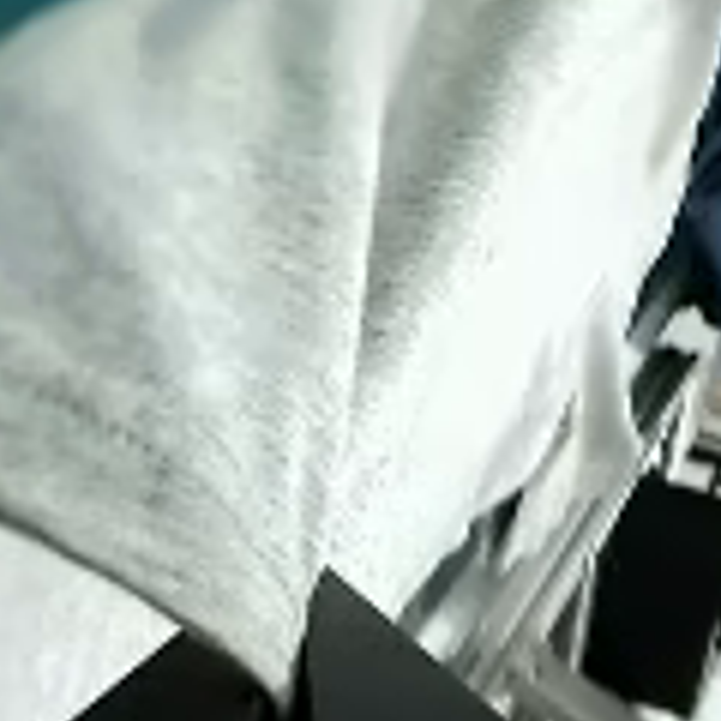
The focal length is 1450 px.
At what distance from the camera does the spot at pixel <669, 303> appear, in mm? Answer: About 908mm.
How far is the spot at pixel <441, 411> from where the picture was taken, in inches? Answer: About 20.0in.
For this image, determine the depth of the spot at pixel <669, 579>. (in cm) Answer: About 82.7cm.
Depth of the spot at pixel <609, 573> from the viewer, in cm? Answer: About 83.9cm.
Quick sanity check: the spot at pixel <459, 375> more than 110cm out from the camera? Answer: No.
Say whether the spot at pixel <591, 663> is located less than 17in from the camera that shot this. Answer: No.
